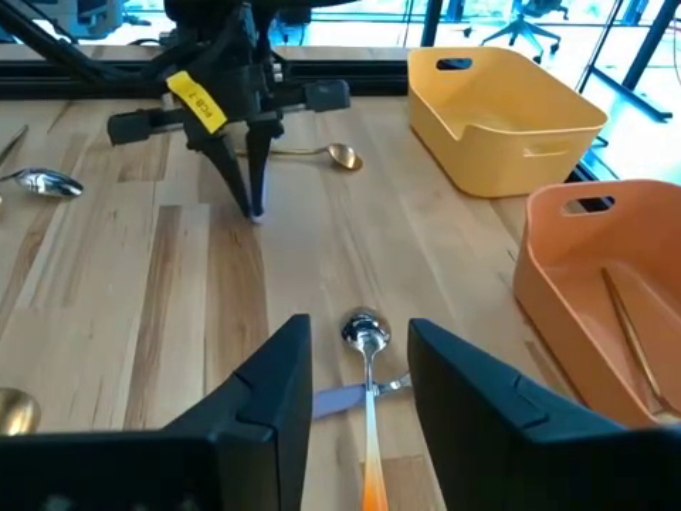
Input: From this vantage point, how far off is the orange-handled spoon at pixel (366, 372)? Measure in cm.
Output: The orange-handled spoon at pixel (366, 372) sits about 29.2 centimeters away.
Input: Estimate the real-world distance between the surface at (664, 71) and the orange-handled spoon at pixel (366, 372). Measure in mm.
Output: I get 3893 millimeters.
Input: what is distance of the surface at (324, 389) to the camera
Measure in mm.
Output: Depth: 289 millimeters.
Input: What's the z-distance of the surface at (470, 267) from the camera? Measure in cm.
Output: I'd estimate 38.3 centimeters.
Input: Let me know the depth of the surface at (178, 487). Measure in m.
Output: Around 0.034 meters.
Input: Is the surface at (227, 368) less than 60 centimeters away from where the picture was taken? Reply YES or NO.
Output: YES.
